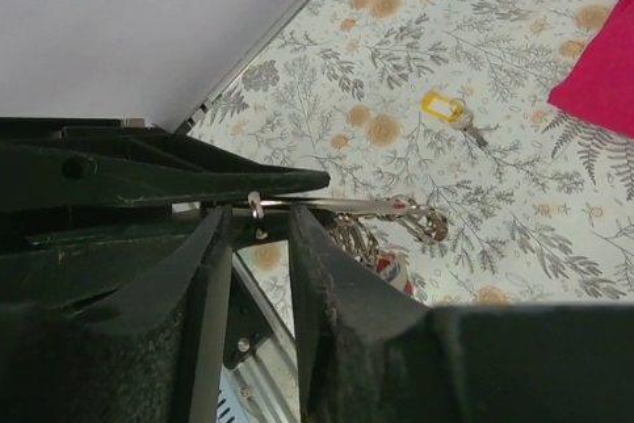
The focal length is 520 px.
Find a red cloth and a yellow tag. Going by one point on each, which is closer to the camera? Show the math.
Red cloth: pixel (621, 87), depth: about 46.3 cm
Yellow tag: pixel (440, 107), depth: about 57.2 cm
Compare the depths: 46.3 < 57.2
Answer: red cloth
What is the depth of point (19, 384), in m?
0.031
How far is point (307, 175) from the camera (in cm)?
17.2
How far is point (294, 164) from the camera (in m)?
0.652
